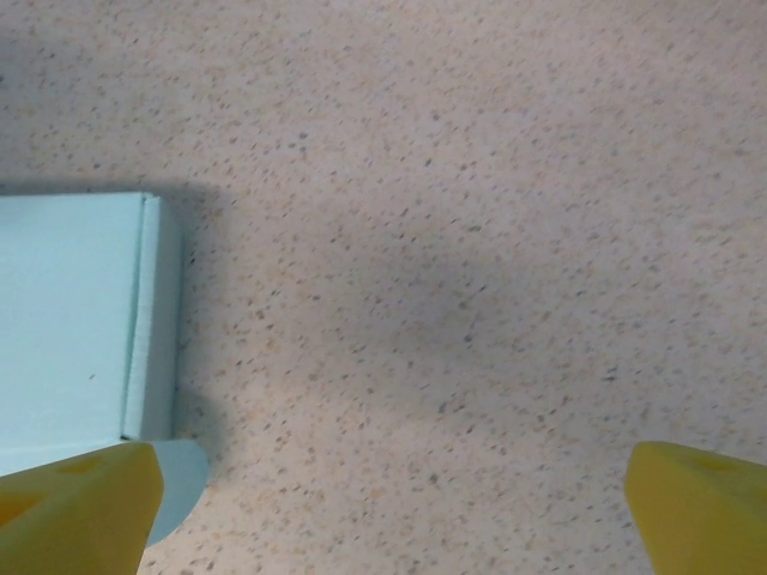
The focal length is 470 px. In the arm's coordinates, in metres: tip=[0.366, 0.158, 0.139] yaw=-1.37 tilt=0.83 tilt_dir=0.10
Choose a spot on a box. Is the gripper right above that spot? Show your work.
Box: at (66, 318)
Going straight down, the gripper lands at: (363, 469)
Gap right in the image ~ -0.118 m
Gap up in the image ~ 0.056 m
Image right, in the arm's axes = (cos(yaw), sin(yaw)) = (cos(-1.37), sin(-1.37)) = (0.199, -0.980)
Image up, in the arm's axes = (-sin(yaw), cos(yaw)) = (0.980, 0.199)
Move = gap right * image right + gap up * image up = -0.118 * (0.199, -0.980) + 0.056 * (0.980, 0.199) = (0.031, 0.127) m
New position = tip + move = (0.366, 0.158) + (0.031, 0.127) = (0.397, 0.285) m
Distance to move = sqrt(0.031**2 + 0.127**2) = 0.131 m
Lined up (within 0.02 m)? 0.131 >= 0.02, so no
